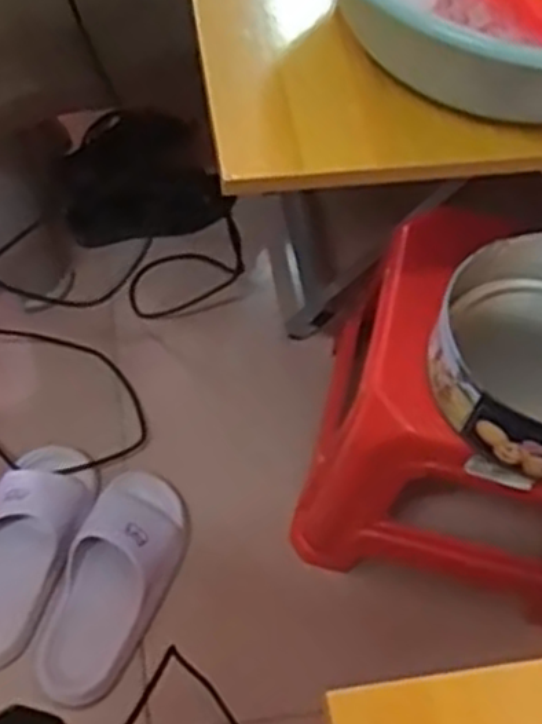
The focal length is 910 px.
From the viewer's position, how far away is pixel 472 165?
1.927 feet

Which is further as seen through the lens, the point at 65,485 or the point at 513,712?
the point at 65,485

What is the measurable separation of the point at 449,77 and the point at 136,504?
20.87 inches

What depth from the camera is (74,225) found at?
1.14 meters

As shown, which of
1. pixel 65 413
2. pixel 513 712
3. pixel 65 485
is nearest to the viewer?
pixel 513 712

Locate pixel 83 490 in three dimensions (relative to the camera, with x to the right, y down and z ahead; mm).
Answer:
(-197, 133, 955)

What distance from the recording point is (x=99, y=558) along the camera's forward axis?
2.963 feet

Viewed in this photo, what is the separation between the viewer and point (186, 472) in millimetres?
1233

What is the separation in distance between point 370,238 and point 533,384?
0.32 m

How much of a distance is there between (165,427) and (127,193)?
0.32m

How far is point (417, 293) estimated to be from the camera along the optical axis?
30.90 inches

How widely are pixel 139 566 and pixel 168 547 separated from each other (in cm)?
3.4

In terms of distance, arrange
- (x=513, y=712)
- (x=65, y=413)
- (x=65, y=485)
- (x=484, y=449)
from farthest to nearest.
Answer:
(x=65, y=413), (x=65, y=485), (x=484, y=449), (x=513, y=712)

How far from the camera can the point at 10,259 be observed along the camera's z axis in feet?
3.26

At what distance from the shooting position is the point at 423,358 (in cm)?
75.6

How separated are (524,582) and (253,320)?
482mm

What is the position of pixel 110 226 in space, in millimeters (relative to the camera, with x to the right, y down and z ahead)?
(-209, -177, 1167)

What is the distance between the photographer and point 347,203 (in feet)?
3.54

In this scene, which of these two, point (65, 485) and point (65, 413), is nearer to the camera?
point (65, 485)

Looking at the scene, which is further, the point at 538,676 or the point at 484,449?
the point at 484,449

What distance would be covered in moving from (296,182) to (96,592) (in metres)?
0.51

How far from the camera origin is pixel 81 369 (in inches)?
41.60

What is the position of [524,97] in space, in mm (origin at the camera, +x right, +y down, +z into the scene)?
(168, -177, 603)
